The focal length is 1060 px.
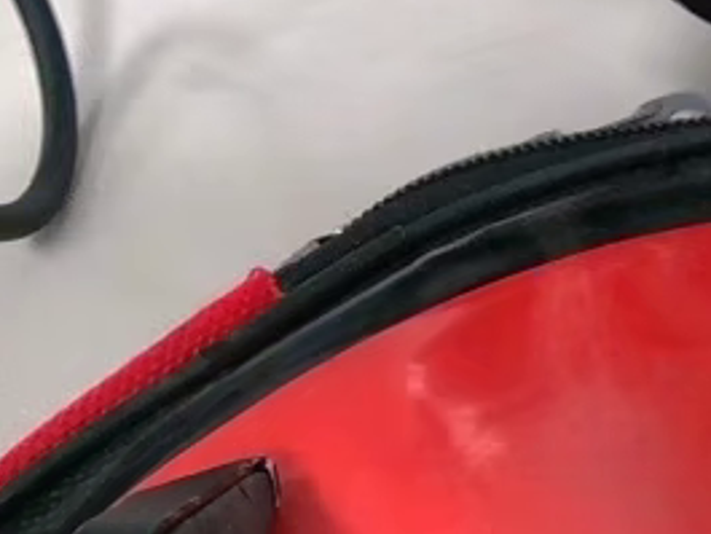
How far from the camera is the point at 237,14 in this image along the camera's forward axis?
0.612ft

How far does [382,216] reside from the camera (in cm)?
12.3

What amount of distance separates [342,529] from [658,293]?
0.043 meters

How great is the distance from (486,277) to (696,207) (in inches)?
1.01

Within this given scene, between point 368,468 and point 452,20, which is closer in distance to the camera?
point 368,468

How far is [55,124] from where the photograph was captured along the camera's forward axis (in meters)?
0.172

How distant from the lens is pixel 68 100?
0.176 meters

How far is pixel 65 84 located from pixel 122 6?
0.022m

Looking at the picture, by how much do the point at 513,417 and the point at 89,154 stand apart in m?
0.090

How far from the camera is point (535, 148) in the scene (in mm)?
124

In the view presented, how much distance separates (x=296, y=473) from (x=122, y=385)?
22 mm

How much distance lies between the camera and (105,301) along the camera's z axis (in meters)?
0.150

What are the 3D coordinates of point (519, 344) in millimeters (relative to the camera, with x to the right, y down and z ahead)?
(17, 8, 111)

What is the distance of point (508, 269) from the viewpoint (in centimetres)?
11.7

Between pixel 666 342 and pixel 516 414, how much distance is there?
0.72 inches

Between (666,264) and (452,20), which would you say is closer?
(666,264)

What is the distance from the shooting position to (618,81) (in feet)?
0.521

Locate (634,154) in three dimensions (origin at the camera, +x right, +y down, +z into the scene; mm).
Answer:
(32, -13, 121)

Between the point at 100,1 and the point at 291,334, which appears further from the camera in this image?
the point at 100,1

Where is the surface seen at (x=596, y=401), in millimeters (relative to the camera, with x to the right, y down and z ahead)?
(25, 14, 107)

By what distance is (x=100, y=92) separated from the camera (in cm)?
17.9
